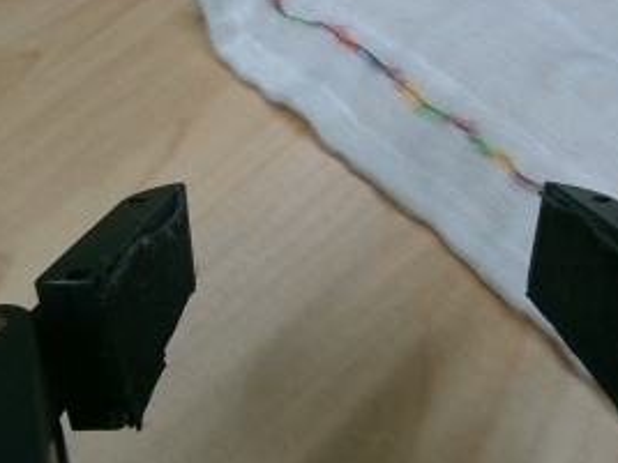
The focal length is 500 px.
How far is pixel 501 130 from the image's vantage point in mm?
152

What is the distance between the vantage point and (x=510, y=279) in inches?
5.19

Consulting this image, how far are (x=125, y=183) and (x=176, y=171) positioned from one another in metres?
0.015

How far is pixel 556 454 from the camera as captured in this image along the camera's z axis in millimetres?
114

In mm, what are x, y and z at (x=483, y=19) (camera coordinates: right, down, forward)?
(61, -74, 172)

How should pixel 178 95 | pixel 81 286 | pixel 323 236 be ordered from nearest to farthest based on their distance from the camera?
1. pixel 81 286
2. pixel 323 236
3. pixel 178 95

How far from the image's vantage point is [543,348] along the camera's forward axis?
12.4 centimetres

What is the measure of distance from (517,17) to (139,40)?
0.133 meters

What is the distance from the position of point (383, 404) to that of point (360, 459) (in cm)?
1.4

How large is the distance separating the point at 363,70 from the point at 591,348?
11.5 cm

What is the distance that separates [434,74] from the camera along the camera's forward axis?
163mm

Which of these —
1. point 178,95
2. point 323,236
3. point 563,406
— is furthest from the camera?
point 178,95

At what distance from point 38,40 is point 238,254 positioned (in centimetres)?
11.4

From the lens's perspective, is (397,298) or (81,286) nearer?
(81,286)

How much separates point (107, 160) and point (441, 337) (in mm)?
112

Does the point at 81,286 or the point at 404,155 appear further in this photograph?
the point at 404,155

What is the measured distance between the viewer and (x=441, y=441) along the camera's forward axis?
11.7 centimetres

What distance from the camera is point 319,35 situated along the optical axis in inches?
6.82

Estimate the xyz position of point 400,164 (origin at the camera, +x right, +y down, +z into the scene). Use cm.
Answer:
(2.7, -2.0, 14.9)

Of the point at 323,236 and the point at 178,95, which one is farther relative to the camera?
the point at 178,95

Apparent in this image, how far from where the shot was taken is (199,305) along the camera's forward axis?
0.135 m

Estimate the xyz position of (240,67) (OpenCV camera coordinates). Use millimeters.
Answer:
(-23, -55, 169)

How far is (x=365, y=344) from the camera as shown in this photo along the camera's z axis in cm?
12.8
